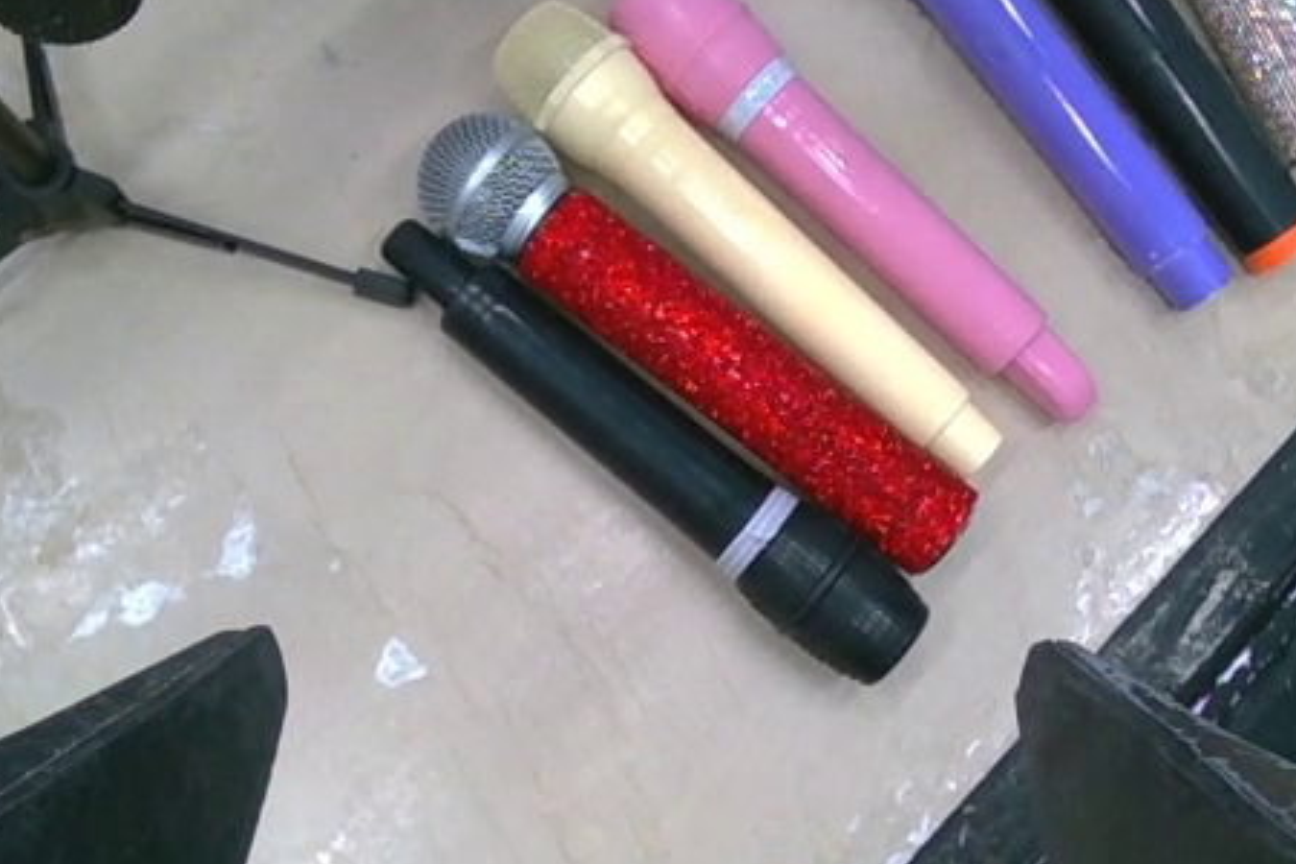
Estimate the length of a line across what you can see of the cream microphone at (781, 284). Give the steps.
Real span ≈ 23.0 cm
Edge pixels: (519, 22), (969, 472)
Span in pixels = √((969 - 519)² + (472 - 22)²) = 636 px
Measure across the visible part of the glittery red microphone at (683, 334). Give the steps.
Real span ≈ 22.9 cm
Edge pixels: (432, 139), (951, 542)
Span in pixels = √((951 - 432)² + (542 - 139)²) = 657 px
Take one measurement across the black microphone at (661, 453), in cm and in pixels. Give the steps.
Real span ≈ 23.4 cm
Edge pixels: (391, 231), (903, 652)
Span in pixels = √((903 - 391)² + (652 - 231)²) = 663 px
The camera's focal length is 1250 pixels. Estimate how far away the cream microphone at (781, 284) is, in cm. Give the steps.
Depth = focal length · real span / span in pixels = 1250 · 23.0 / 636 = 45.2 cm
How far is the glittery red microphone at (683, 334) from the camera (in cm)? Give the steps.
Depth = focal length · real span / span in pixels = 1250 · 22.9 / 657 = 43.6 cm
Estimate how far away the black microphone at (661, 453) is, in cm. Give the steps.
Depth = focal length · real span / span in pixels = 1250 · 23.4 / 663 = 44.1 cm
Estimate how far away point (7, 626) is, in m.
0.42
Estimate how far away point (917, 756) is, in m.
0.46
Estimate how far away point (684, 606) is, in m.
0.46
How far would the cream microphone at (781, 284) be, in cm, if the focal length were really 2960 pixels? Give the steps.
Depth = focal length · real span / span in pixels = 2960 · 23.0 / 636 = 107.0 cm
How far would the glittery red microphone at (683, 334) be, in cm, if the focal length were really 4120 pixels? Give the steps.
Depth = focal length · real span / span in pixels = 4120 · 22.9 / 657 = 143.6 cm
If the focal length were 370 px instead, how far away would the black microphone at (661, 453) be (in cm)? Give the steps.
Depth = focal length · real span / span in pixels = 370 · 23.4 / 663 = 13.1 cm
